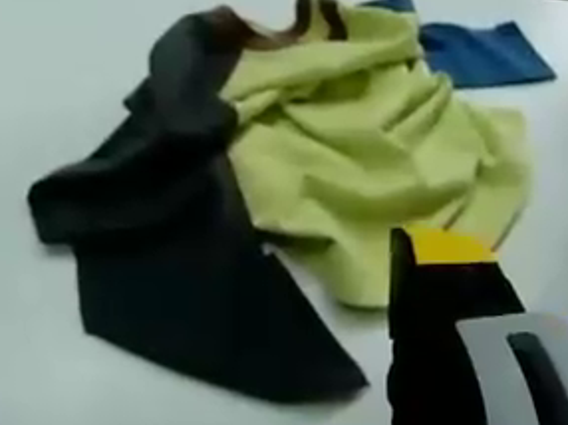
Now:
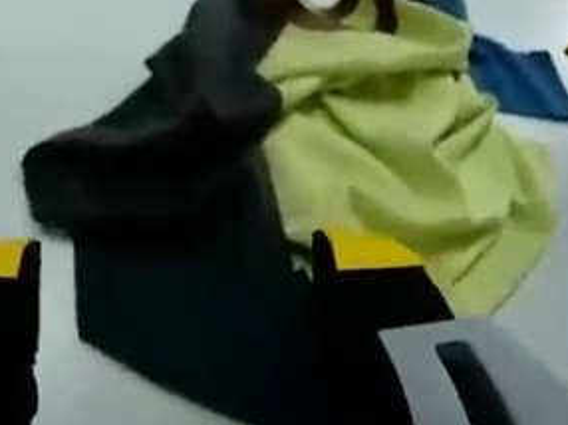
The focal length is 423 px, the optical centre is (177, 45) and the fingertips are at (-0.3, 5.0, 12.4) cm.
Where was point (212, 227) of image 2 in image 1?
[187, 227]
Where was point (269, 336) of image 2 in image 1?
[247, 313]
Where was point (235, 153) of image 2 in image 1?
[197, 164]
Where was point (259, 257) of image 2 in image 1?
[230, 247]
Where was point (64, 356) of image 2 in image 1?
[75, 348]
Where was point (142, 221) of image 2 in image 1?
[128, 230]
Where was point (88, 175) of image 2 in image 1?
[78, 200]
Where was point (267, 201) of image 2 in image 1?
[231, 200]
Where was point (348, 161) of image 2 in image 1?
[306, 156]
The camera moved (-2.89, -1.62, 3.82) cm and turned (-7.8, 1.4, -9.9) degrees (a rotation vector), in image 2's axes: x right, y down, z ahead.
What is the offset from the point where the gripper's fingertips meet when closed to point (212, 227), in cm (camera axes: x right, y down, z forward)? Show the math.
Same point in image 1: (187, 227)
Lens distortion: large, but it mostly cancels out here
Corrected for the turn = (187, 227) rotated by (7.8, -1.4, 9.9) degrees = (151, 161)
Parallax in y = 161 - 227 = -66 px
Pixels from centre = 161 - 45 = 116 px
Depth = (focal length * move down - pixels from centre * move ahead) / parallax = (423 * (-1.62) - 116 * 3.82) / (-66) = (-685.26 - 443.12) / (-66) = -1128.38 / (-66) = 17.1 cm
Right of the camera ≈ 1.5 cm
Down from the camera ≈ 7.9 cm
Offset = (right, down, depth) - fingertips = (1.5, 7.9, 17.1) - (-0.3, 5.0, 12.4) = (1.8, 2.9, 4.7) cm
Between the fingers? no
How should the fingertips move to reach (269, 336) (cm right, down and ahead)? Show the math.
Same point in image 1: (247, 313)
Lens distortion: too large to triangulate
Depth by eye ≈ 13.5 cm
Right of the camera ≈ 3.6 cm
Down from the camera ≈ 11.5 cm
Offset = (right, down, depth) - fingertips = (3.6, 11.5, 13.5) - (-0.3, 5.0, 12.4) = (3.9, 6.5, 1.1) cm
Between the fingers? no
